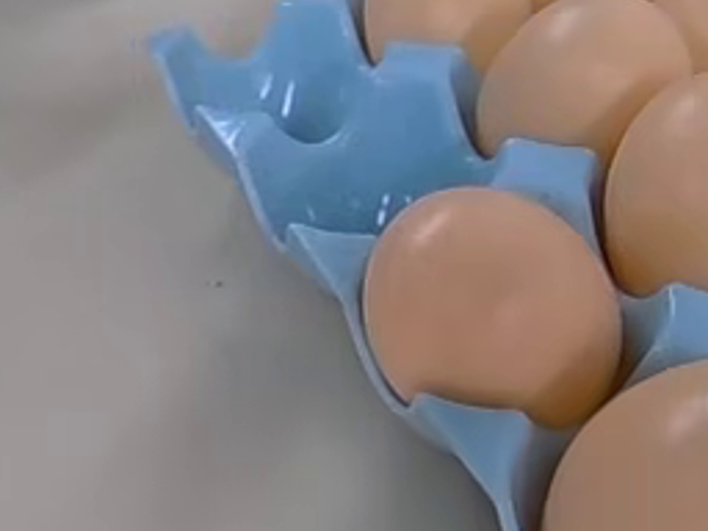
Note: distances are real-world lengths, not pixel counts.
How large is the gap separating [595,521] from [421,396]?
0.033 m

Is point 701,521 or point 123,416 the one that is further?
point 123,416

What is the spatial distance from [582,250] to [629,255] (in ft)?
0.068

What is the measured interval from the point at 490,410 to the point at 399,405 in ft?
0.061

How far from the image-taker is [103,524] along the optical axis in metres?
0.190

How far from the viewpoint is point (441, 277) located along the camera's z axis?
17.8cm

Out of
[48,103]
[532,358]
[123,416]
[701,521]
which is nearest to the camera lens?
[701,521]

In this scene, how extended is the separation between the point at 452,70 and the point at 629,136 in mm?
49

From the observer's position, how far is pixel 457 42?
0.254m

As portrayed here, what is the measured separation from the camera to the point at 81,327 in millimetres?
227

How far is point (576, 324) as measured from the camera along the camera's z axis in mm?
178

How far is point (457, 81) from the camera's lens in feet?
0.803

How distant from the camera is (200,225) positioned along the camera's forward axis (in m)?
0.254

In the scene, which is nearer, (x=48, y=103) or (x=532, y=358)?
(x=532, y=358)

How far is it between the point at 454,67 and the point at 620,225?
0.060 m

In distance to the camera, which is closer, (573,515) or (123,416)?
(573,515)

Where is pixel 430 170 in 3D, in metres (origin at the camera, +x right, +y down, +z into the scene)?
(0.016, -0.020, 0.237)

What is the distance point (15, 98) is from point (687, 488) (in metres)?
0.213

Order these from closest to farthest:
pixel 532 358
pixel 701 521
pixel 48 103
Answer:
pixel 701 521
pixel 532 358
pixel 48 103

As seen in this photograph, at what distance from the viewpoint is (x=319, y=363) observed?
22.1cm

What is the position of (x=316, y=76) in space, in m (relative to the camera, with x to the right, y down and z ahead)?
(-0.010, -0.046, 0.268)

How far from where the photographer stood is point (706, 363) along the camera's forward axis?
0.161m

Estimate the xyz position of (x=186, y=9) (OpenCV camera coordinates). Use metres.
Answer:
(-0.051, -0.077, 0.330)
